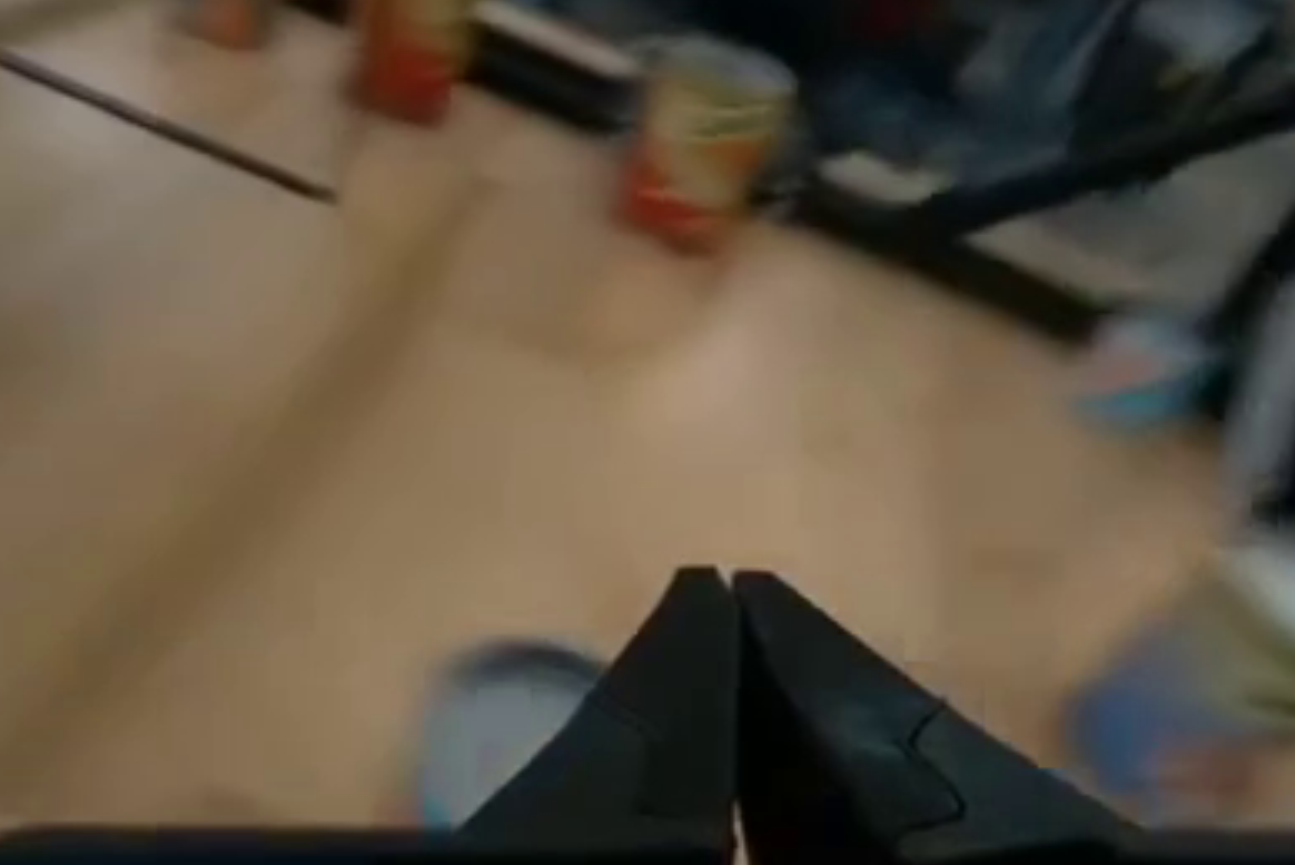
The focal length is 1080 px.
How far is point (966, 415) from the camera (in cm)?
57.5
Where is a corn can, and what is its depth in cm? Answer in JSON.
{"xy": [218, 21], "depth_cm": 59.4}
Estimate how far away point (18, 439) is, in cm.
33.4
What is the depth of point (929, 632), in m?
0.421
